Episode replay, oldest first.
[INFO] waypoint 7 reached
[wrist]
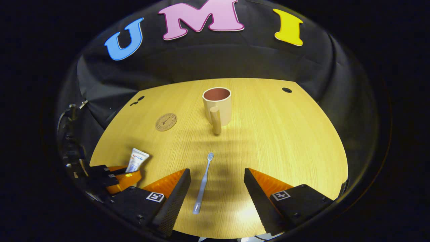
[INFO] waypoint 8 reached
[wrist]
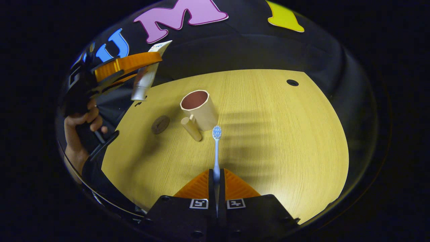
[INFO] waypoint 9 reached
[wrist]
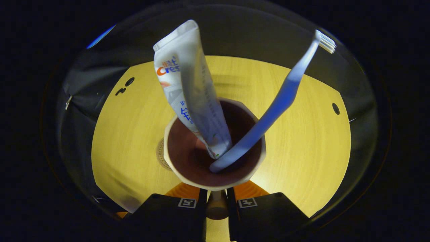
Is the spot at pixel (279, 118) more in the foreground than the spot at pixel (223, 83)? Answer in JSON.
{"value": true}
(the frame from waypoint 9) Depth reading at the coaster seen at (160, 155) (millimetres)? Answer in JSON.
{"value_mm": 215}
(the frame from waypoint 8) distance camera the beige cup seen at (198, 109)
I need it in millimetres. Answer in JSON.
{"value_mm": 237}
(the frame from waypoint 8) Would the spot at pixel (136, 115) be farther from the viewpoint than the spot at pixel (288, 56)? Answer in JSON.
{"value": true}
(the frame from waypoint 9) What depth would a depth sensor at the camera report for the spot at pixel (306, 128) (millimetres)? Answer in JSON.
{"value_mm": 206}
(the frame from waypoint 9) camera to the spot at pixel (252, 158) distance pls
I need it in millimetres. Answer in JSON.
{"value_mm": 74}
